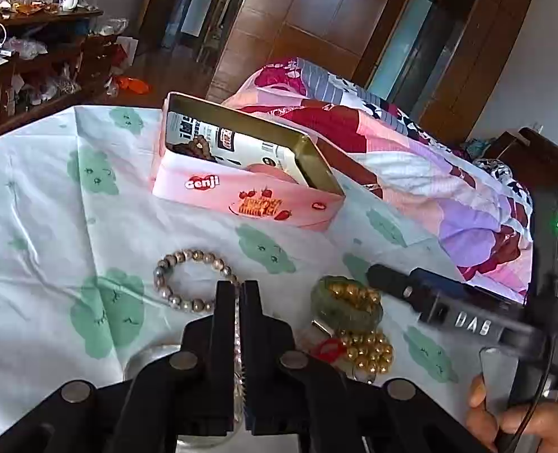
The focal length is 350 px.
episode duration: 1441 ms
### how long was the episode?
1441 ms

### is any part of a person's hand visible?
Yes, some fingers show at the lower right edge.

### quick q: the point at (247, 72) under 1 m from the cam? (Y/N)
N.

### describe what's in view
A black gripper is over a white cloth with green shapes, with beaded jewelry, an open pink box and a bunched-up patchwork fabric on it.

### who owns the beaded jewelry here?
can't tell from the photo

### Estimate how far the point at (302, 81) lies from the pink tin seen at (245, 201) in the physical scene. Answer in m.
1.23 m.

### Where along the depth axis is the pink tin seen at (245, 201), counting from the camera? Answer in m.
0.33 m.

